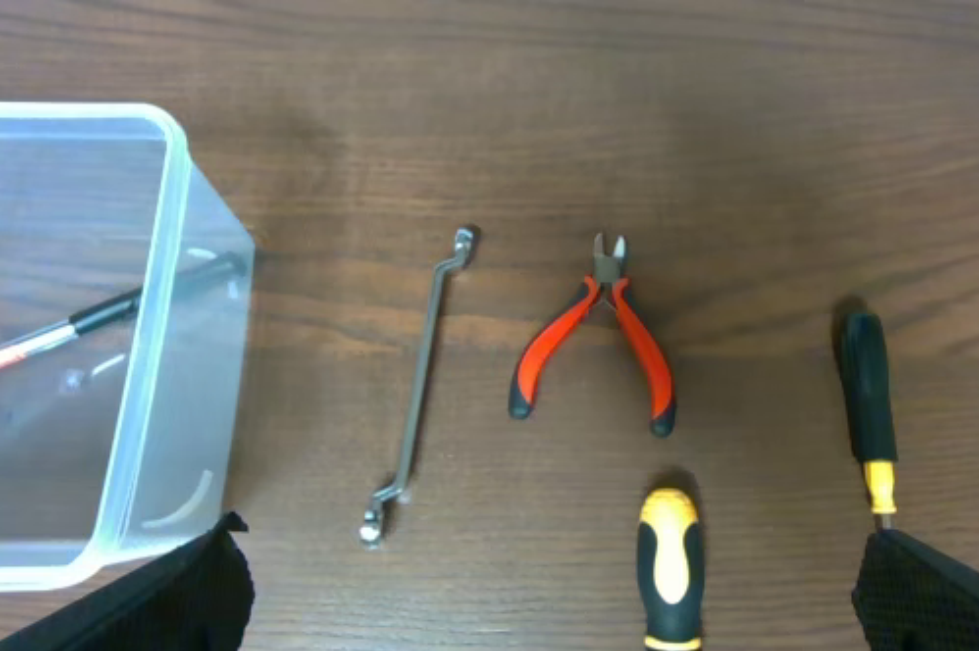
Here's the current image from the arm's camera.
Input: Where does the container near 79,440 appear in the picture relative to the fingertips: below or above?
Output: Above
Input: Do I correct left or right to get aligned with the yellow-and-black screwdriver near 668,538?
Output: Right
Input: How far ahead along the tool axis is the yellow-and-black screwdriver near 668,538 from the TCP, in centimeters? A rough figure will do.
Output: 14 centimeters
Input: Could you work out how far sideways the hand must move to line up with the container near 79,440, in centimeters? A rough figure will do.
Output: Left: 23 centimeters
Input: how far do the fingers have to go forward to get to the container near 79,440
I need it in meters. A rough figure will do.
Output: 0.19 meters
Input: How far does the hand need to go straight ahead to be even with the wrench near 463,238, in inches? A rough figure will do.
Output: 10 inches
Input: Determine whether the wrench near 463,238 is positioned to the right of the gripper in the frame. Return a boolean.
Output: False
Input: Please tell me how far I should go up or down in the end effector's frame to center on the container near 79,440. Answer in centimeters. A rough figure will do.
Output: Down: 10 centimeters
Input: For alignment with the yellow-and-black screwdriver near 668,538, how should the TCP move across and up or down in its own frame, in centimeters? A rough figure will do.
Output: Right: 5 centimeters / down: 12 centimeters
